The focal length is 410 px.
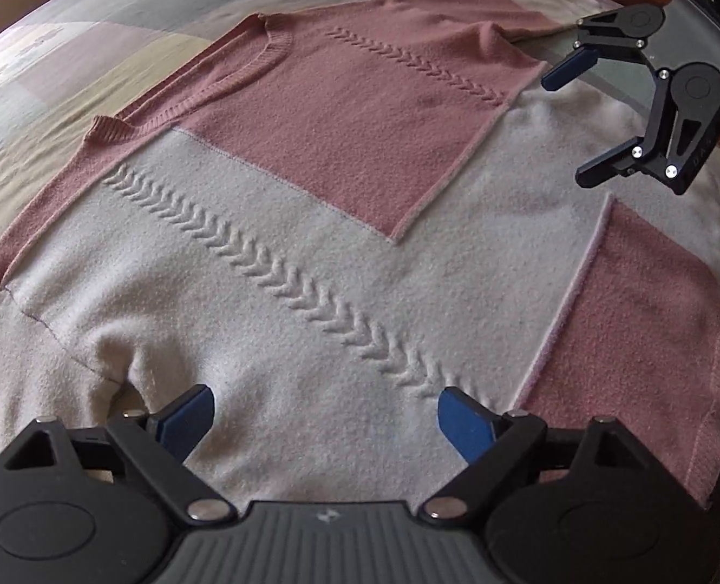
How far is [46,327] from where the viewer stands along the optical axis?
177 millimetres

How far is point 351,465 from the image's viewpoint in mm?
159

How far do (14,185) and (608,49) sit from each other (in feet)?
1.589

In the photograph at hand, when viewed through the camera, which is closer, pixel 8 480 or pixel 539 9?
pixel 8 480

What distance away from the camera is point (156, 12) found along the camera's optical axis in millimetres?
422

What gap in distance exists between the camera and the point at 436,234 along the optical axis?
22.0cm

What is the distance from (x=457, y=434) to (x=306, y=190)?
165 millimetres

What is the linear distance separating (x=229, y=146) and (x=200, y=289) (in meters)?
0.115

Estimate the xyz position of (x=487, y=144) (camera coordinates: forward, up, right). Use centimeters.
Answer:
(26.0, 10.3, 9.0)

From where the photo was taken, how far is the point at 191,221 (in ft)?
0.726

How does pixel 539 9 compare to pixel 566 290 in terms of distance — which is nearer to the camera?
pixel 566 290

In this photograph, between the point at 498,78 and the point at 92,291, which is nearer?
the point at 92,291

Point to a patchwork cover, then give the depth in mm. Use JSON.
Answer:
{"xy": [60, 56], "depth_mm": 385}

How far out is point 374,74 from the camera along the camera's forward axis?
0.301 meters

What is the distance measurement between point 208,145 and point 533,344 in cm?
24.2

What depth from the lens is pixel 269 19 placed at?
13.35 inches

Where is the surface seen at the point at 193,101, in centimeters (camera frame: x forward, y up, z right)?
(28.0, 15.5, -13.1)

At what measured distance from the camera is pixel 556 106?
11.34 inches
